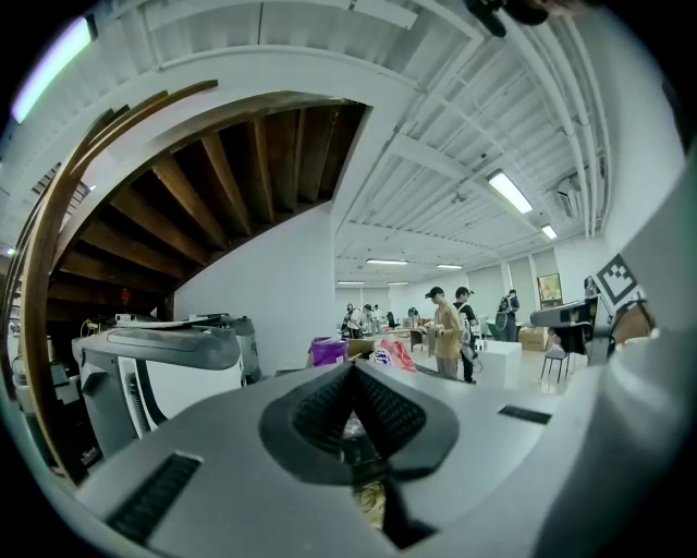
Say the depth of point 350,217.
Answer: 8.3 feet
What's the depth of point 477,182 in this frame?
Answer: 4.4 feet
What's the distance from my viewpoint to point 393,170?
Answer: 5.1 feet
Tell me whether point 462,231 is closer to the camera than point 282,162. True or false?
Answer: false
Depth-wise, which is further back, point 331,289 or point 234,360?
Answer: point 331,289
